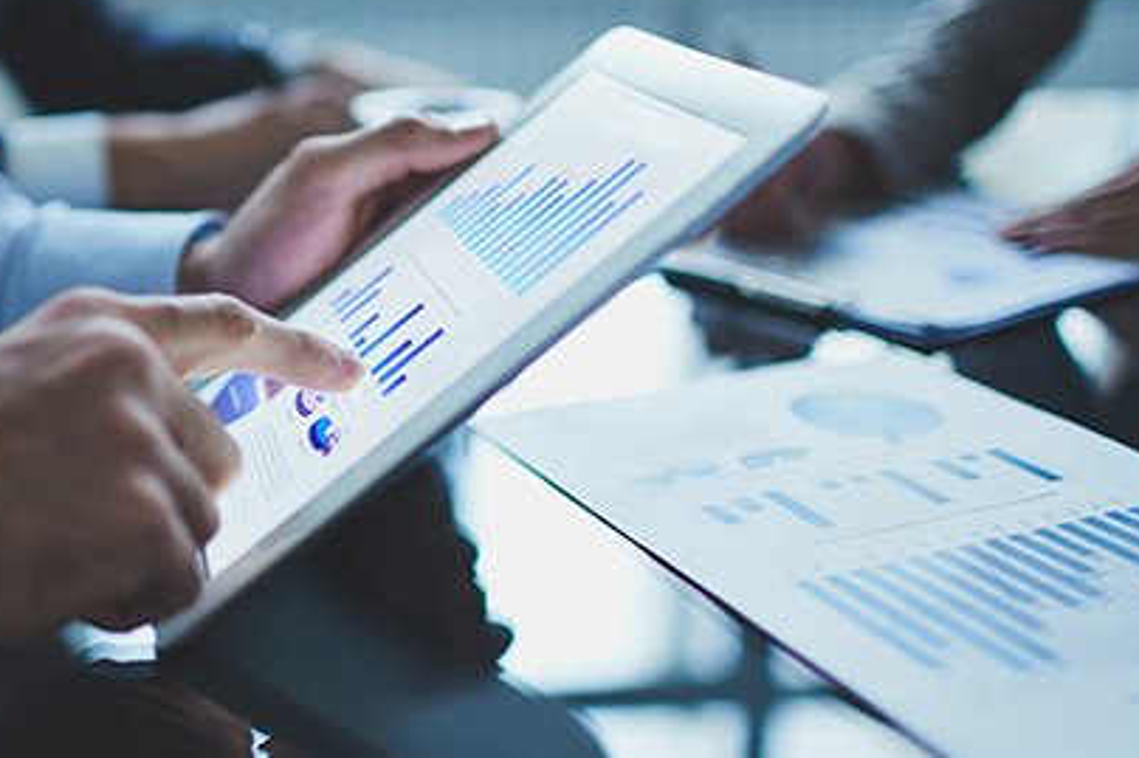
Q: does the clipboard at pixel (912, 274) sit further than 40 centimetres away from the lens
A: Yep.
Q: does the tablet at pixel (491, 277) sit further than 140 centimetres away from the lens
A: Nope.
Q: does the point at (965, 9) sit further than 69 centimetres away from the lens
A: Yep.
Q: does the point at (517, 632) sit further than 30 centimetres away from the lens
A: Yep.
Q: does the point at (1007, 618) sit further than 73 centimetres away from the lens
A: Nope.
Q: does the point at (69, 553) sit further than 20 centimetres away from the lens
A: Yep.
